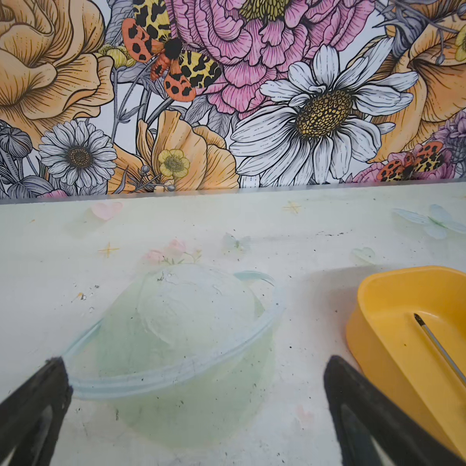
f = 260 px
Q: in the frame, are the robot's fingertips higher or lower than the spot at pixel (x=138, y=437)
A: Higher.
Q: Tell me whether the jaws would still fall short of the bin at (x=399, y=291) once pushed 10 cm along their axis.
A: Yep.
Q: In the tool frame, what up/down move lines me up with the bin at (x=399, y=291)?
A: Down: 0.112 m.
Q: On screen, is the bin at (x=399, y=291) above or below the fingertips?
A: Above.
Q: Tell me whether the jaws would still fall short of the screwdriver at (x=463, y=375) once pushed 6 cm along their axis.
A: Yep.
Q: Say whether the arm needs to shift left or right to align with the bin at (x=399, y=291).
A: Right.
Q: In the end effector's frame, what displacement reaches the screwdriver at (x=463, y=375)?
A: Right: 0.271 m, then down: 0.158 m, then forward: 0.108 m.
